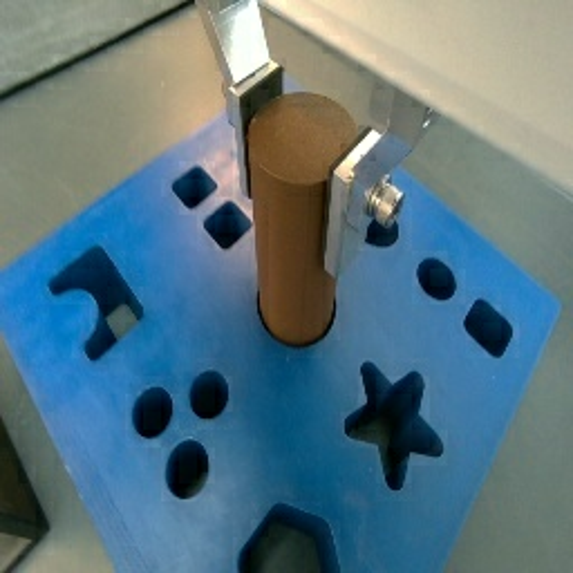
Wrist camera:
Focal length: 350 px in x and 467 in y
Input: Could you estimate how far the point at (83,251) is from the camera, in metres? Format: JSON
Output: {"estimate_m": 0.194}
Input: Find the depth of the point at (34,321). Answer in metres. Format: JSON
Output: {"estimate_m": 0.175}
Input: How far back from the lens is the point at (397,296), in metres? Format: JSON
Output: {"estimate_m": 0.192}
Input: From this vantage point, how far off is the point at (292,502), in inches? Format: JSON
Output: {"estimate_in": 5.7}
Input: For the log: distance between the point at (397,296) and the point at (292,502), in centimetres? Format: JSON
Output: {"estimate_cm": 9.9}
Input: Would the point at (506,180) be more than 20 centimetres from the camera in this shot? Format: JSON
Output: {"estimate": true}
